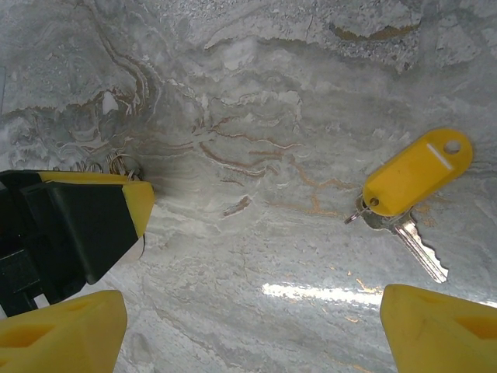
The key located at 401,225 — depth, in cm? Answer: 14.3 cm.
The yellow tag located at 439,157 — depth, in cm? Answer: 12.9 cm.
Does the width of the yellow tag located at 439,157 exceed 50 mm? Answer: No.
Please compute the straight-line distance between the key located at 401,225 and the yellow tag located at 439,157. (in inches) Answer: 1.4 in.
